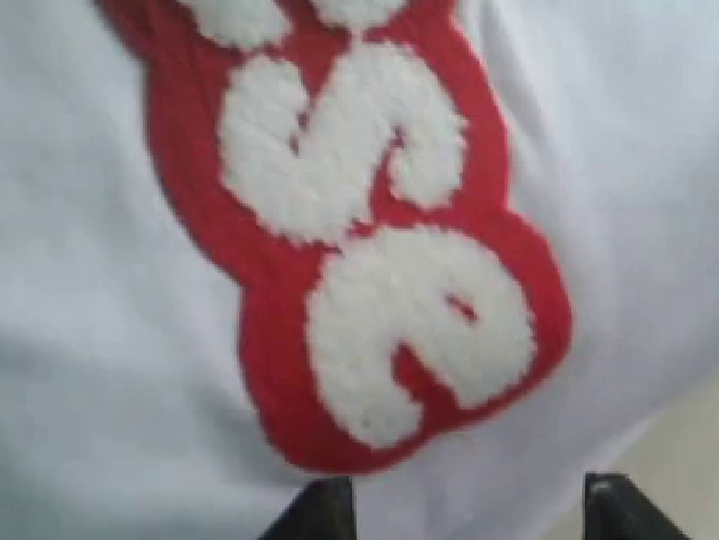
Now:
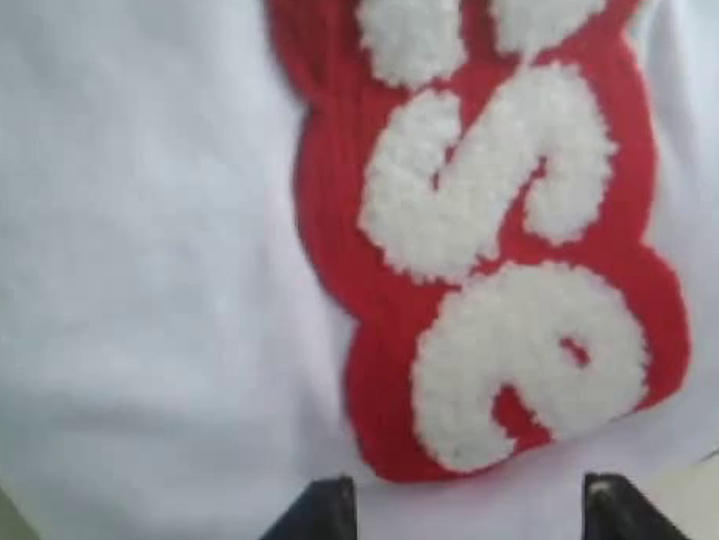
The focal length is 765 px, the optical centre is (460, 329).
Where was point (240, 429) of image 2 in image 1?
out of view
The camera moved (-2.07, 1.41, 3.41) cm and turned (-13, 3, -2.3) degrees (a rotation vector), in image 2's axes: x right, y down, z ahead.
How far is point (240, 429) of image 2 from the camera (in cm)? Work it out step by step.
Same point in image 1: out of view, so can't triangulate
Depth ≈ 11.9 cm
